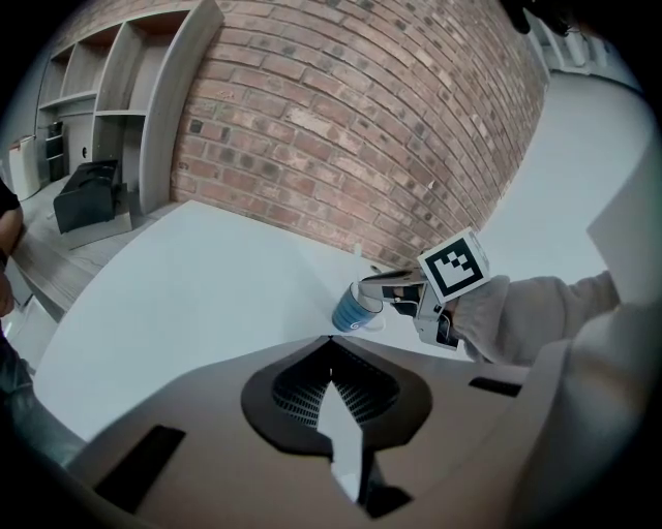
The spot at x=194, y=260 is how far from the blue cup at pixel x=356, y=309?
33.6 cm
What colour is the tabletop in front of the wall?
The tabletop is white.
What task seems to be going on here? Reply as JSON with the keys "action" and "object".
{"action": "handling with a hand-held gripper", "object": "cup"}
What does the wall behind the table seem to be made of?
The wall seems to be made of brick.
